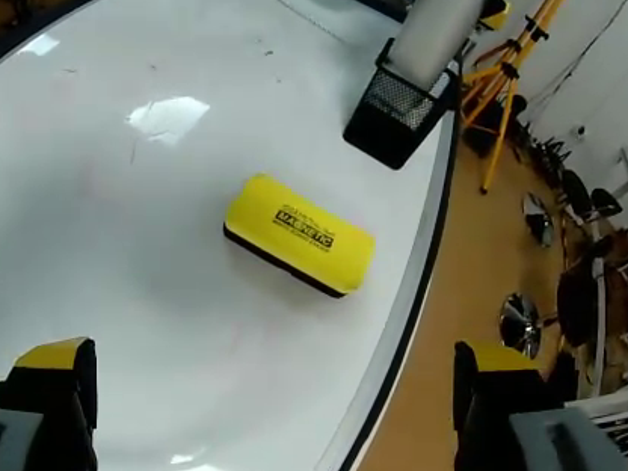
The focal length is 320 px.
The yellow eraser at (272, 222) — how long is it?
A: 7.1 centimetres
B: 16.8 centimetres
C: 10.9 centimetres
D: 4.6 centimetres
C: 10.9 centimetres
Does the yellow eraser at (272, 222) fit in 4 centimetres of space side to side?
A: No
B: Yes
A: No
Report the depth value at the yellow eraser at (272, 222).
A: 15.8 centimetres
B: 11.1 centimetres
C: 22.6 centimetres
D: 32.3 centimetres
C: 22.6 centimetres
